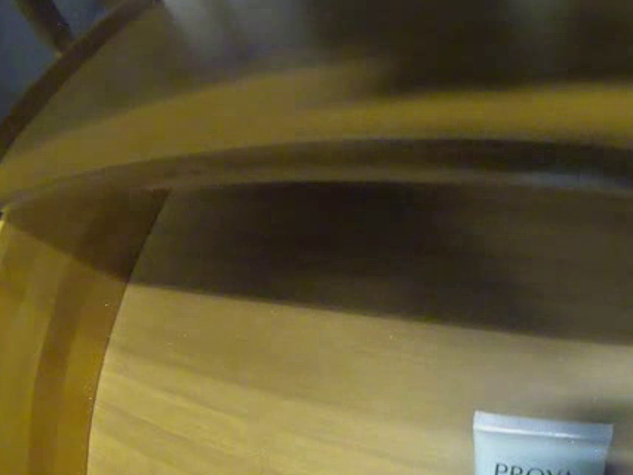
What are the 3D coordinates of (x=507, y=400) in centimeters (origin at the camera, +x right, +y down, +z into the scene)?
(6.6, 6.6, 15.2)

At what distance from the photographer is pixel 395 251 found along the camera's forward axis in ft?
0.687

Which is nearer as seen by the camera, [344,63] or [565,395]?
[344,63]

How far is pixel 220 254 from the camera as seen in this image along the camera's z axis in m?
0.259

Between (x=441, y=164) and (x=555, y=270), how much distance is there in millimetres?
122

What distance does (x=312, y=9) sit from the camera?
127 millimetres

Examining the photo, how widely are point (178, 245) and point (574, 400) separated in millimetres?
229

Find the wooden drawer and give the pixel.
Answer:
[28, 377]

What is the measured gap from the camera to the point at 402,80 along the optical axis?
8.6 cm

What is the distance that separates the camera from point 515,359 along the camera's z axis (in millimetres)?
159

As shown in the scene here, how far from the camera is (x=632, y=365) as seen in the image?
0.450 ft

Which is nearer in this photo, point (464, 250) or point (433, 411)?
point (433, 411)

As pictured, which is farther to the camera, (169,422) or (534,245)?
(169,422)

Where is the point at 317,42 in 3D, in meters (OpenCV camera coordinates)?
(-0.005, -0.053, 0.111)

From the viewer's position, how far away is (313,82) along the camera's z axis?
0.099m

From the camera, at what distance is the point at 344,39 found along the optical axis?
10.6cm

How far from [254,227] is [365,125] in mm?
180

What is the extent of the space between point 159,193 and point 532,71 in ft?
0.882
